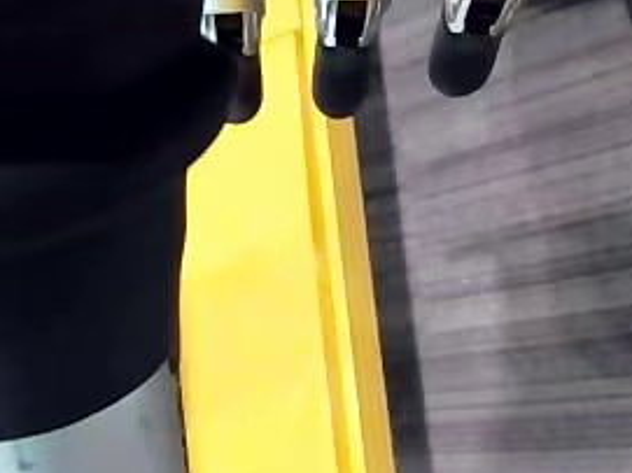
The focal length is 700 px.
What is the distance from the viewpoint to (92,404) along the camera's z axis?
6.6cm

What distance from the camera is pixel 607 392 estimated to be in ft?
2.01

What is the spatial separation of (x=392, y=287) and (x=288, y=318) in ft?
0.68

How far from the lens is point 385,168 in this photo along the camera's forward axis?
29.22 inches

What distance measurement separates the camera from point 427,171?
2.360 ft

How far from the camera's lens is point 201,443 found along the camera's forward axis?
556 mm

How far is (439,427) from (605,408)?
14.3 centimetres

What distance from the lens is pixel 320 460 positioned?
0.51 meters

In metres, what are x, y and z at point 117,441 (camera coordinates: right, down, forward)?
(-0.020, 0.021, 0.069)

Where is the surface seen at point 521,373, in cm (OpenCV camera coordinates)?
(18.2, 12.4, 64.8)

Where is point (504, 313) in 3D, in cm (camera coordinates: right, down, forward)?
(17.1, 7.1, 66.3)

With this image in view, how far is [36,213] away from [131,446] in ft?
0.10

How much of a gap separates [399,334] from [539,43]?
30.1 centimetres

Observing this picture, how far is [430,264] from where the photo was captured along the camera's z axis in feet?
2.31

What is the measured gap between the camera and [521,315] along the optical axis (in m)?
0.66

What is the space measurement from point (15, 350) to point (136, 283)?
0.01 metres

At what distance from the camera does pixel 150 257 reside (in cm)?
6.5

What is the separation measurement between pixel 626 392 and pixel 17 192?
24.93 inches
